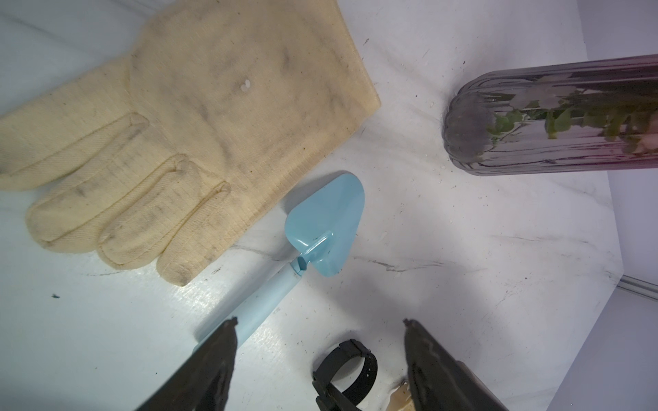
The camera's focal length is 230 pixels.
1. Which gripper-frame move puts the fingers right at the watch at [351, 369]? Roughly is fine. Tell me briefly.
1 inch to the right, 8 inches down and 4 inches forward.
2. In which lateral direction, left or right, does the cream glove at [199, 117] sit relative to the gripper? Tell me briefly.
Left, as far as I can tell.
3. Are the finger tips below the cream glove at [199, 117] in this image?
Yes.
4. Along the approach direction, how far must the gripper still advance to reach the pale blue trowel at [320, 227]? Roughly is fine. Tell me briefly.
It's 4 inches.
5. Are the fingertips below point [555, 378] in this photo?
No.
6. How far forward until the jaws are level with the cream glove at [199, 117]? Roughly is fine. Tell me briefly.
Approximately 4 inches.
